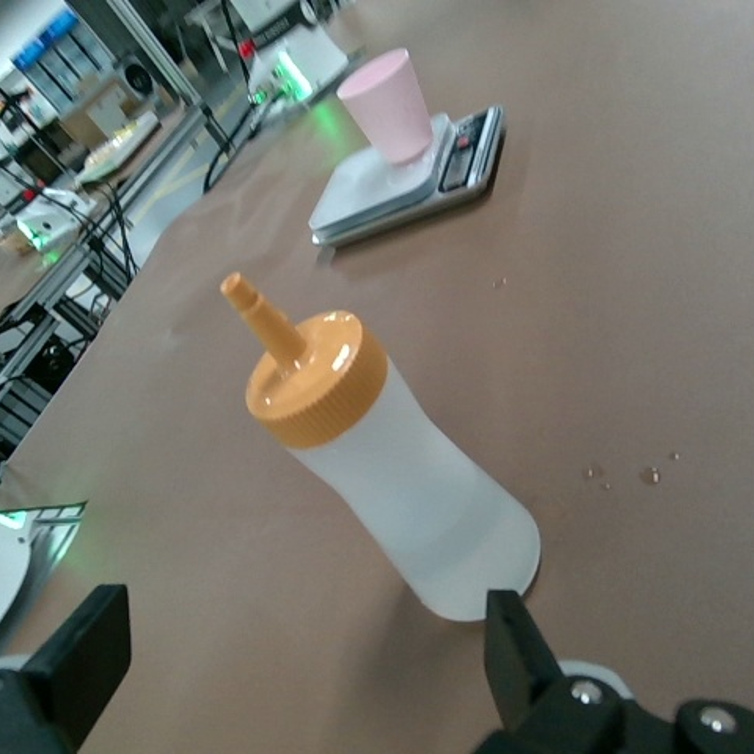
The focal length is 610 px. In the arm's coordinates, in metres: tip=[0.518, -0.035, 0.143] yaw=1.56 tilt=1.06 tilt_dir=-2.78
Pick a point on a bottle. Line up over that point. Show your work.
Bottle: pixel (325, 388)
Going straight down, the gripper lands at: (523, 744)
Offset right in the image: about 0.011 m (as if seen from straight overhead; perspective puts the point's pixel left of the landing spot)
Offset up in the image: about 0.064 m
Image right, in the arm's axes = (cos(yaw), sin(yaw)) = (cos(1.56), sin(1.56)) = (0.011, 1.000)
Image up, in the arm's axes = (-sin(yaw), cos(yaw)) = (-1.000, 0.011)
Move = offset right * image right + offset up * image up = 0.011 * (0.011, 1.000) + 0.064 * (-1.000, 0.011) = (-0.064, 0.012) m
Goal = tip + move = (0.518, -0.035) + (-0.064, 0.012) = (0.454, -0.023) m
Length of the move = sqrt((-0.064)^2 + 0.012^2) = 0.065 m
Lined up before moving (within 0.02 m)? 0.065 >= 0.02, so no
